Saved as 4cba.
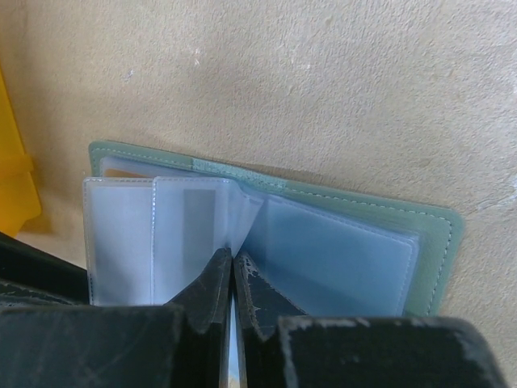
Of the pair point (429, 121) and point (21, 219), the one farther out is point (21, 219).
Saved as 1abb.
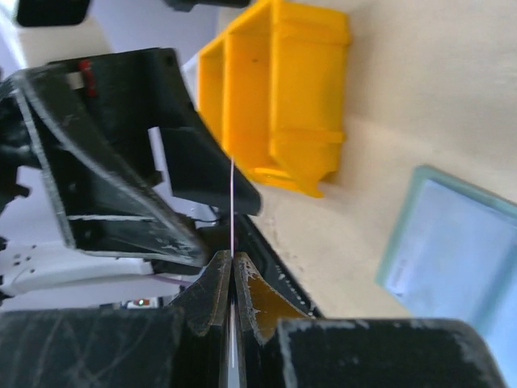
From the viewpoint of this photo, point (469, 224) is 22.0 centimetres away.
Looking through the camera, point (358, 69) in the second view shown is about 31.8 centimetres away.
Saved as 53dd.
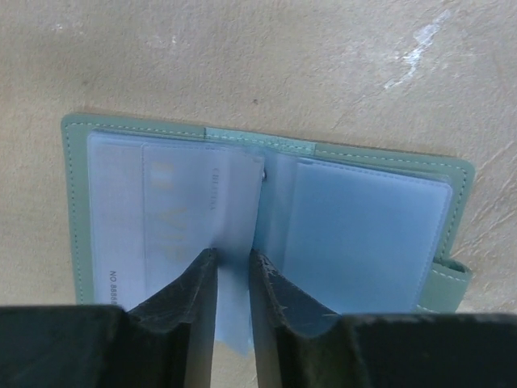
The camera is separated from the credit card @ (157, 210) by 14.7 centimetres.
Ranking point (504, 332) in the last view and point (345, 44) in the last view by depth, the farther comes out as point (345, 44) in the last view.
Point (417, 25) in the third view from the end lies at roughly 10.6 centimetres from the camera.
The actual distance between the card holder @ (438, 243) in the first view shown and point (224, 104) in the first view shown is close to 9.2 centimetres.
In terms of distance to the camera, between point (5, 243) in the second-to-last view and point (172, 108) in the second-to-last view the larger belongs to point (5, 243) in the second-to-last view.
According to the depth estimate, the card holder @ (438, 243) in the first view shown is 11.9 centimetres from the camera.
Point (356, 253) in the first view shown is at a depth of 12.7 centimetres.
